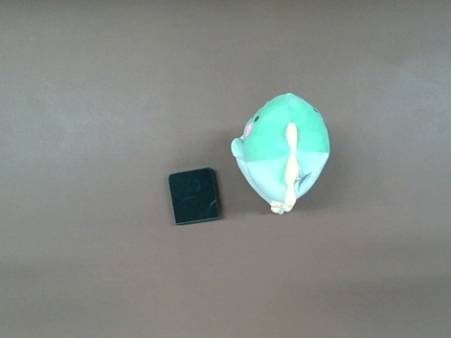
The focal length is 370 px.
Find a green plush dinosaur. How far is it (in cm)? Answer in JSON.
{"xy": [281, 151], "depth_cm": 41.2}
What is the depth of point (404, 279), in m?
0.611
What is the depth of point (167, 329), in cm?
63.9
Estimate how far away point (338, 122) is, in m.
0.579
